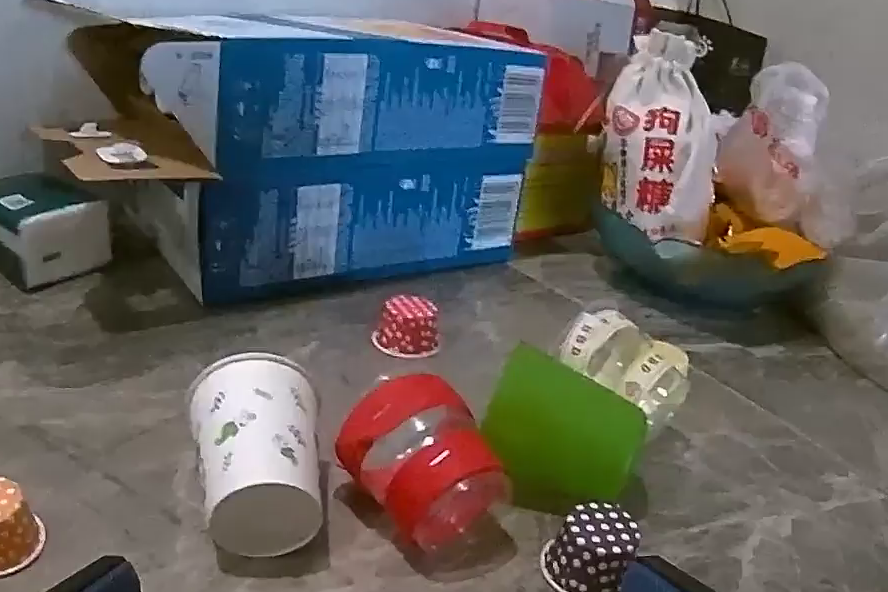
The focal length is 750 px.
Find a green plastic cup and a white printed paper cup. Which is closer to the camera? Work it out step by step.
Green plastic cup: pixel (565, 429), depth ≈ 36.8 cm
White printed paper cup: pixel (260, 449), depth ≈ 32.5 cm
Compare the depths: 32.5 < 36.8
Closer: white printed paper cup
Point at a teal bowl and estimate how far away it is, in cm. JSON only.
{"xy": [710, 267], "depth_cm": 58.2}
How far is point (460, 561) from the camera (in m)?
0.353
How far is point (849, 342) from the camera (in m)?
0.577
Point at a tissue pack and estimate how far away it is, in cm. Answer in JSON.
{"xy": [40, 227], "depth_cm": 54.1}
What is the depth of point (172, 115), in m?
0.471
